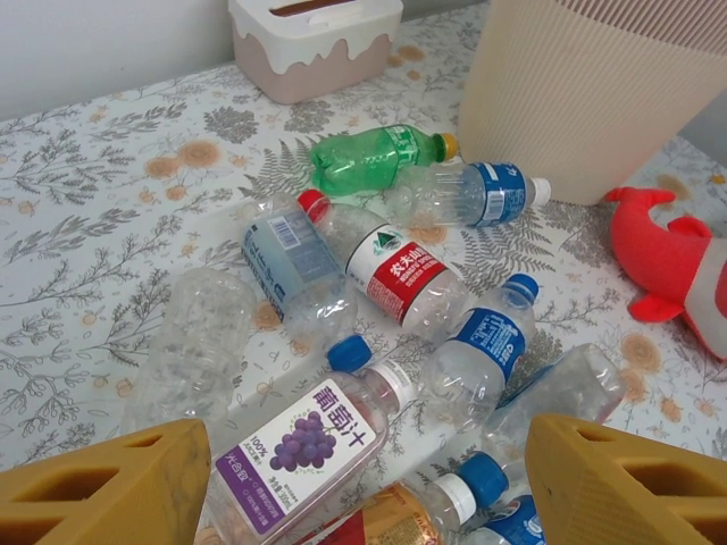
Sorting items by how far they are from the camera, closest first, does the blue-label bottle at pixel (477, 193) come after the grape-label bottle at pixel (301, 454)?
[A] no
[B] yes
[B] yes
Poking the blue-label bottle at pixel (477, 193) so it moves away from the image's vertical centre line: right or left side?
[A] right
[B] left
[B] left
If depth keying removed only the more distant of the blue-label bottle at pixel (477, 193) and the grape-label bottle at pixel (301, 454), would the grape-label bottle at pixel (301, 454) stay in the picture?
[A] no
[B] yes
[B] yes
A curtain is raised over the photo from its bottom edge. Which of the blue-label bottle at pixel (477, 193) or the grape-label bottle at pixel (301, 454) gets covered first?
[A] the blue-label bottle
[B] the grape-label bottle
[B] the grape-label bottle
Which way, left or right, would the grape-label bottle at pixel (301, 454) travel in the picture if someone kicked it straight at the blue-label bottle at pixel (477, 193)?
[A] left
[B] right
[B] right
